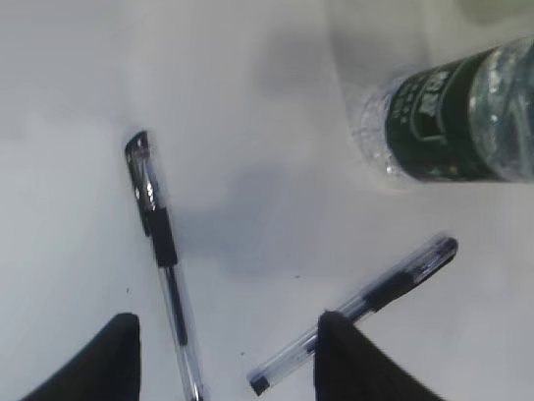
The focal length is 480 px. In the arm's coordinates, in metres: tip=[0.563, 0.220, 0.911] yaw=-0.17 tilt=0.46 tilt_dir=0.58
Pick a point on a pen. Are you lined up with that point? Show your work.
Pen: at (153, 211)
Going straight down, the gripper lands at: (138, 267)
Offset right in the picture ≈ 0.006 m
Offset up in the picture ≈ 0.027 m
Picture right, in the arm's axes = (cos(yaw), sin(yaw)) = (cos(-0.17), sin(-0.17)) = (0.986, -0.169)
Picture up, in the arm's axes = (-sin(yaw), cos(yaw)) = (0.169, 0.986)
Move = offset right × picture right + offset up × picture up = 0.006 × (0.986, -0.169) + 0.027 × (0.169, 0.986) = (0.010, 0.026) m
Target = tip + move = (0.563, 0.220) + (0.010, 0.026) = (0.573, 0.246) m
Length of the move = √(0.010² + 0.026²) = 0.028 m
Lined up (within 0.02 m)? 0.028 ≥ 0.02, so no
